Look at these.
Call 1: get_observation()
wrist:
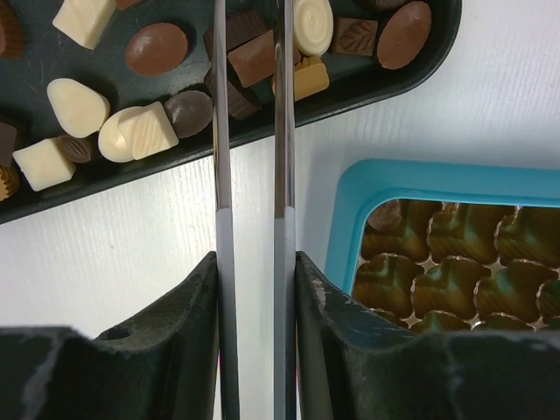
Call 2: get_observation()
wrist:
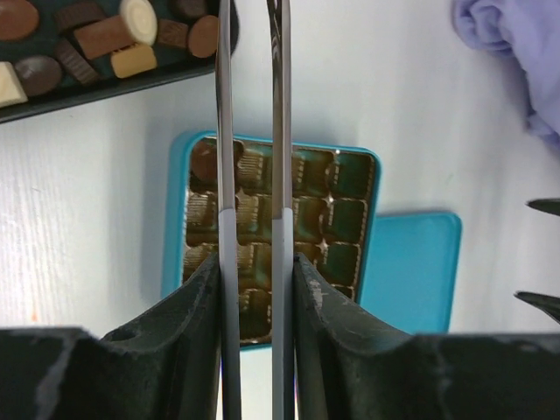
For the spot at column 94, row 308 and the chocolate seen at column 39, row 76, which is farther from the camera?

The spot at column 94, row 308.

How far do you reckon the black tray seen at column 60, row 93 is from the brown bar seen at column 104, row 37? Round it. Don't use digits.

Five centimetres.

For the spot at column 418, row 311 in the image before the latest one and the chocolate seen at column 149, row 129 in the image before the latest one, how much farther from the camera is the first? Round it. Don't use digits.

Six centimetres.

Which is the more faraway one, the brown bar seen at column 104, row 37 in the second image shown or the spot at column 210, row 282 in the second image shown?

The brown bar seen at column 104, row 37 in the second image shown.

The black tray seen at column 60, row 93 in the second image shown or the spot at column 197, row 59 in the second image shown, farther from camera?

The spot at column 197, row 59 in the second image shown.

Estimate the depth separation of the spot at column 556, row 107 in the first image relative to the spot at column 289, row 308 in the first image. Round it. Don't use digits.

Thirteen centimetres.

